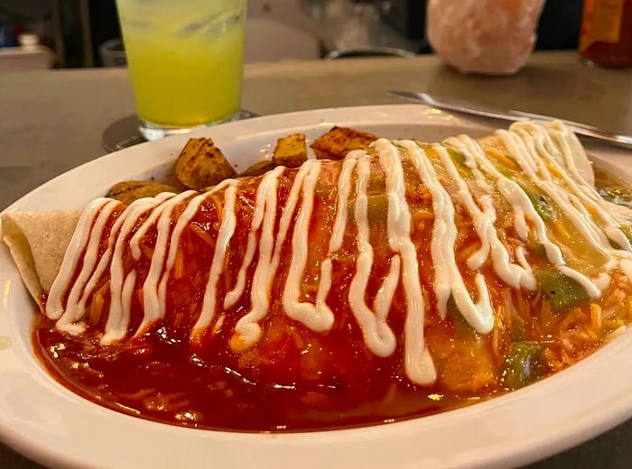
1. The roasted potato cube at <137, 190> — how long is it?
About 0.032m, I think.
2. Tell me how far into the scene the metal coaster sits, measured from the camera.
I'd say 0.658m.
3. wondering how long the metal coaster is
Approximately 0.098m.
